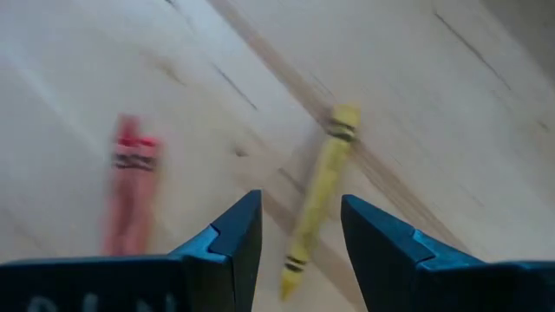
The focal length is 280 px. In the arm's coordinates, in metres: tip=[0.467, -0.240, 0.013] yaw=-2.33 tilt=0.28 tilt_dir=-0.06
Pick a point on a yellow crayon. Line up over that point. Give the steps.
Yellow crayon: pixel (316, 201)
Going straight down, the gripper lands at: (312, 194)
Error right in the image: about 0.002 m
Error up in the image: about -0.004 m
Image right, in the arm's axes = (cos(yaw), sin(yaw)) = (cos(-2.33), sin(-2.33)) = (-0.688, -0.725)
Image up, in the arm's axes = (-sin(yaw), cos(yaw)) = (0.725, -0.688)
Move = error right * image right + error up * image up = 0.002 * (-0.688, -0.725) + (-0.004) * (0.725, -0.688) = (-0.004, 0.001) m
New position = tip + move = (0.467, -0.240) + (-0.004, 0.001) = (0.463, -0.239) m
Length of the move = sqrt((-0.004)^2 + 0.001^2) = 0.004 m
Lined up to begin with (within 0.02 m)? 0.004 < 0.02, so yes
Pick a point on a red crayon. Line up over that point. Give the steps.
Red crayon: pixel (127, 188)
Going straight down, the gripper lands at: (312, 194)
Error right in the image: about -0.088 m
Error up in the image: about -0.001 m
Image right, in the arm's axes = (cos(yaw), sin(yaw)) = (cos(-2.33), sin(-2.33)) = (-0.688, -0.725)
Image up, in the arm's axes = (-sin(yaw), cos(yaw)) = (0.725, -0.688)
Move = error right * image right + error up * image up = -0.088 * (-0.688, -0.725) + (-0.001) * (0.725, -0.688) = (0.060, 0.064) m
New position = tip + move = (0.467, -0.240) + (0.060, 0.064) = (0.527, -0.176) m
Length of the move = sqrt(0.060^2 + 0.064^2) = 0.088 m
Lined up to begin with (within 0.02 m)? 0.088 >= 0.02, so no
